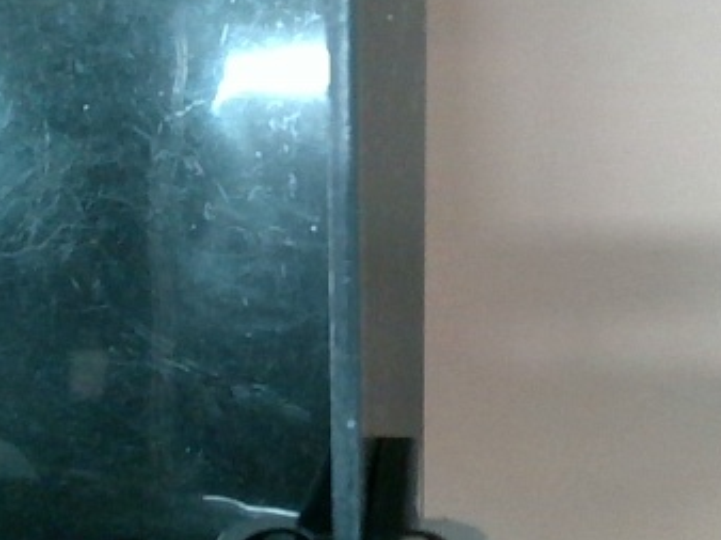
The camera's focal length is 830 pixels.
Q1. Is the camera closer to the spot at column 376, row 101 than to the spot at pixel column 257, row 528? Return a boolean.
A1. true

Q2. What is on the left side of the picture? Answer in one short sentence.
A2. It is a dark, glossy, scratched panel with a bright light reflected in it.

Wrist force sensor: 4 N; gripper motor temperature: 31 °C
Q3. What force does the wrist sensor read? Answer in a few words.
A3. 4 N

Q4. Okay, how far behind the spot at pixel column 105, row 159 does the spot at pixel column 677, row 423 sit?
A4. roughly 10.3 centimetres

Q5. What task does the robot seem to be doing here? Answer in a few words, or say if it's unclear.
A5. Unclear from this photo

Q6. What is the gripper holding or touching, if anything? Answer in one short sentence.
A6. The black parts at the bottom are right by the edge of the dark glossy panel, but it isn't clear whether they are gripping it.

